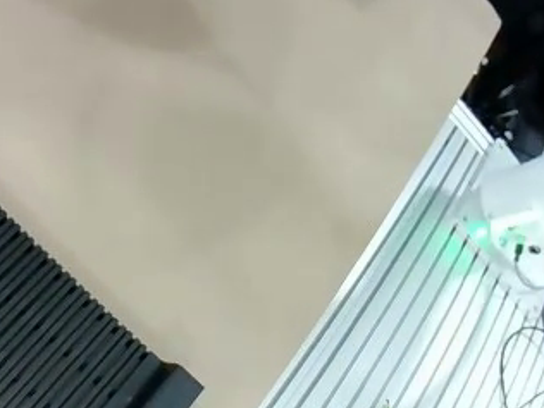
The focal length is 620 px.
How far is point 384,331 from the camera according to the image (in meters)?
0.85

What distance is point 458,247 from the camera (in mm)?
991

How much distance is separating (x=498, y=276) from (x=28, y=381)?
822 mm

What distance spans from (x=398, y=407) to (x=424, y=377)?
67mm

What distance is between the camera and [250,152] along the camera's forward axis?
643 mm

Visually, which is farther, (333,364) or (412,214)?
(412,214)

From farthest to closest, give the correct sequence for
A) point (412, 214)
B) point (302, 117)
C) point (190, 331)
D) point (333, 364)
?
point (412, 214) → point (333, 364) → point (302, 117) → point (190, 331)

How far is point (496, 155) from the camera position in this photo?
1.11 m

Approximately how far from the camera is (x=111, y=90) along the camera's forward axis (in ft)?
1.92

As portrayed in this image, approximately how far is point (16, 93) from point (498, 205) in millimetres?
790

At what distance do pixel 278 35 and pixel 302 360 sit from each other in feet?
1.31

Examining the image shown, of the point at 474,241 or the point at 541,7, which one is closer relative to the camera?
the point at 474,241

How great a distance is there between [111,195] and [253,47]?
0.854ft

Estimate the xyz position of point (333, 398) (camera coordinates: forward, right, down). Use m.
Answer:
(0.770, 0.082, 0.246)

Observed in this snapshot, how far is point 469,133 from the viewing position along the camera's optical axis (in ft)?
3.66

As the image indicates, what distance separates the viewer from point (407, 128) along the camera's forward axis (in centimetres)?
78.2

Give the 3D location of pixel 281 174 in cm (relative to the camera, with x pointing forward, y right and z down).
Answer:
(65.3, 1.0, -3.1)

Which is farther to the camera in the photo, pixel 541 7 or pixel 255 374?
pixel 541 7

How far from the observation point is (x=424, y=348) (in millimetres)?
879

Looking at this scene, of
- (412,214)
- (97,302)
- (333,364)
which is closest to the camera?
(97,302)

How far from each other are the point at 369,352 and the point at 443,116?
0.34 meters

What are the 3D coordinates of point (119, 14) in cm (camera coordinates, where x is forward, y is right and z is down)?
(62.3, -15.5, -20.1)

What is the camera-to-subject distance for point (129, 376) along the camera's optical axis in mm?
473
